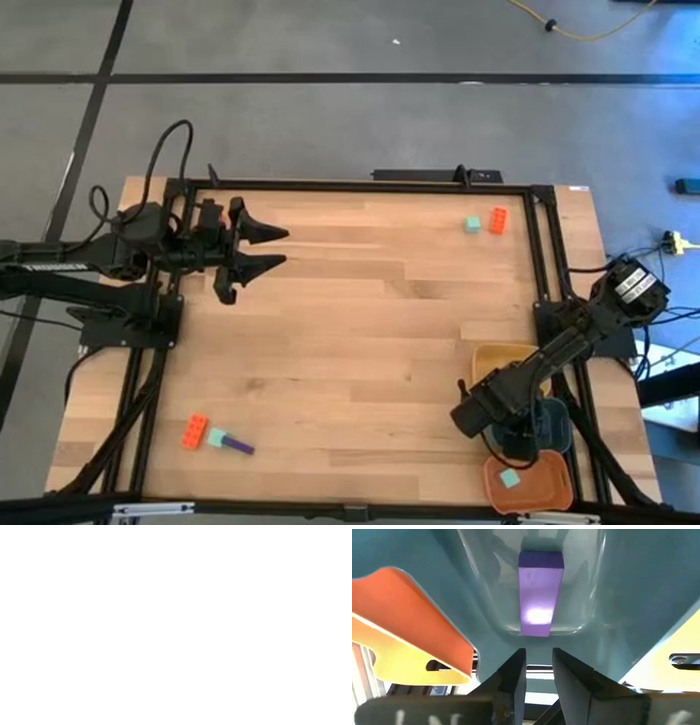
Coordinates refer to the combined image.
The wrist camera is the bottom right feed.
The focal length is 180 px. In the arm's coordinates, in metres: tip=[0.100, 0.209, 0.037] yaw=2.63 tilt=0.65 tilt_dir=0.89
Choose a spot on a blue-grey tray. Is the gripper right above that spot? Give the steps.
Blue-grey tray: at (488, 589)
Going straight down, the gripper lands at: (545, 616)
Offset right in the picture ≈ -0.042 m
Offset up in the picture ≈ 0.008 m
Picture right, in the arm's axes = (cos(yaw), sin(yaw)) = (cos(2.63), sin(2.63)) = (-0.872, 0.490)
Picture up, in the arm's axes = (-sin(yaw), cos(yaw)) = (-0.490, -0.872)
Move = offset right * picture right + offset up * picture up = -0.042 * (-0.872, 0.490) + 0.008 * (-0.490, -0.872) = (0.033, -0.028) m
Goal = tip + move = (0.100, 0.209) + (0.033, -0.028) = (0.133, 0.181) m
Distance to move = sqrt(0.033^2 + (-0.028)^2) = 0.043 m
Lined up (within 0.02 m)? 0.043 >= 0.02, so no
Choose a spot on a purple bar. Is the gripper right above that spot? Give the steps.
Purple bar: at (539, 592)
Going straight down, the gripper lands at: (545, 616)
Offset right in the picture ≈ -0.006 m
Offset up in the picture ≈ 0.022 m
Picture right, in the arm's axes = (cos(yaw), sin(yaw)) = (cos(2.63), sin(2.63)) = (-0.872, 0.490)
Picture up, in the arm's axes = (-sin(yaw), cos(yaw)) = (-0.490, -0.872)
Move = offset right * picture right + offset up * picture up = -0.006 * (-0.872, 0.490) + 0.022 * (-0.490, -0.872) = (-0.006, -0.022) m
Goal = tip + move = (0.100, 0.209) + (-0.006, -0.022) = (0.094, 0.187) m
Distance to move = sqrt((-0.006)^2 + (-0.022)^2) = 0.023 m
Lined up (within 0.02 m)? 0.023 >= 0.02, so no
